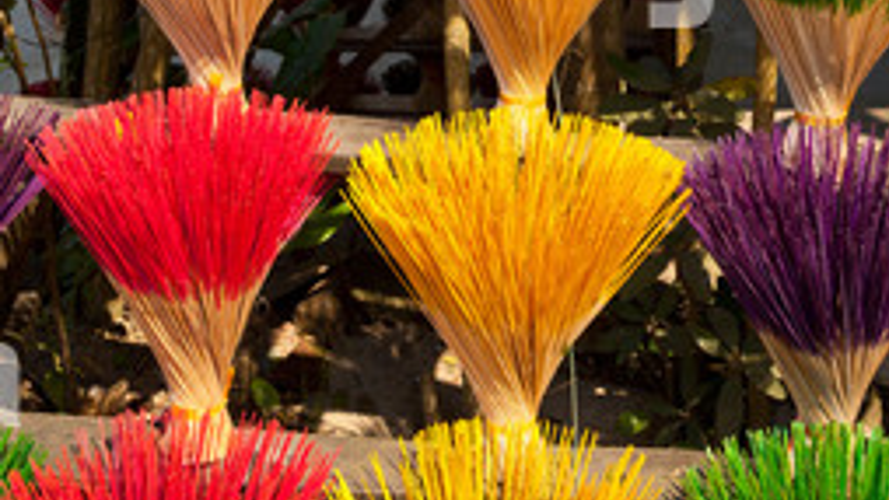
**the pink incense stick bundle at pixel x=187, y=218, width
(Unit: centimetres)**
25.5 centimetres.

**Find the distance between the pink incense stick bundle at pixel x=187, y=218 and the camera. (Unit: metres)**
2.377 metres.

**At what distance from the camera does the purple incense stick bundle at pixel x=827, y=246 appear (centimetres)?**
238.8 centimetres.

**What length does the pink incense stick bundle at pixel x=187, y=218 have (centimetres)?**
37.5 centimetres.

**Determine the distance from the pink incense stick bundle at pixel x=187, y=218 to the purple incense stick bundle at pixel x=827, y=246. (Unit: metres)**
0.669 metres.

